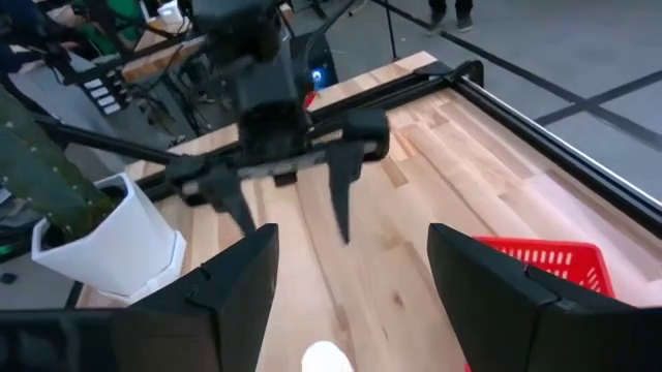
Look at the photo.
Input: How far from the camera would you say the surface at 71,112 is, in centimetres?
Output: 163 centimeters or so.
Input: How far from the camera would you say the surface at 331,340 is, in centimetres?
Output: 37 centimeters or so.
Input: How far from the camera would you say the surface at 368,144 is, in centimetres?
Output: 29 centimeters or so.
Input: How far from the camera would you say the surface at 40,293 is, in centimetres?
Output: 183 centimeters or so.
